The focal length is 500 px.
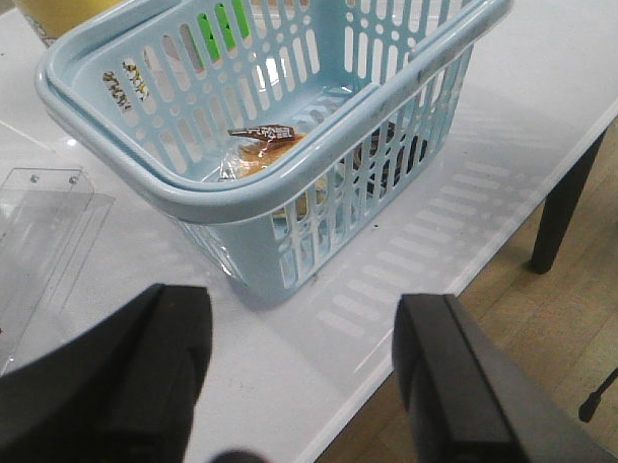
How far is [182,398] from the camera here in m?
0.088

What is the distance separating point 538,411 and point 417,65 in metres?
0.265

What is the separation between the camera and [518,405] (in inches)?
3.04

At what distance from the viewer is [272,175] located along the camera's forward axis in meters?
0.258

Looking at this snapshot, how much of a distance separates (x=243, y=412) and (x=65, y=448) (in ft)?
1.060

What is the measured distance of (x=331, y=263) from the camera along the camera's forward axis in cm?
44.1

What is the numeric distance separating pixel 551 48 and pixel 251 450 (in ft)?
1.748

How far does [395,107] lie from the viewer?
12.17 inches

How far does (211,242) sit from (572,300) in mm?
1105

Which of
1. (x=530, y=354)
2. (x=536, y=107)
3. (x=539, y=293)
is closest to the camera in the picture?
(x=536, y=107)

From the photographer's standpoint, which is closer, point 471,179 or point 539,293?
point 471,179

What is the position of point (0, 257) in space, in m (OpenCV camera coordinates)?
(-0.297, 0.025, 0.484)

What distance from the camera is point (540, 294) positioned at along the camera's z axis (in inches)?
48.35

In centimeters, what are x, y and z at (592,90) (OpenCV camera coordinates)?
(30.0, -15.0, 52.7)

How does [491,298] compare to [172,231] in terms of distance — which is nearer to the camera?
[172,231]

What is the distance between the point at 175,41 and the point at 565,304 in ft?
3.691

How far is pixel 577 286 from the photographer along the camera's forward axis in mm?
1229

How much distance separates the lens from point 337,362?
390 millimetres

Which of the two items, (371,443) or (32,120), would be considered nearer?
(32,120)

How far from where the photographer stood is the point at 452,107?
1.481 ft

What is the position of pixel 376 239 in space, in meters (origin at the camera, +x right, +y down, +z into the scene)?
(0.061, 0.007, 0.449)

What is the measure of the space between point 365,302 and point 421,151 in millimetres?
158

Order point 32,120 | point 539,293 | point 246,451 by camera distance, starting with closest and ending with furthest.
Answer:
point 246,451 < point 32,120 < point 539,293
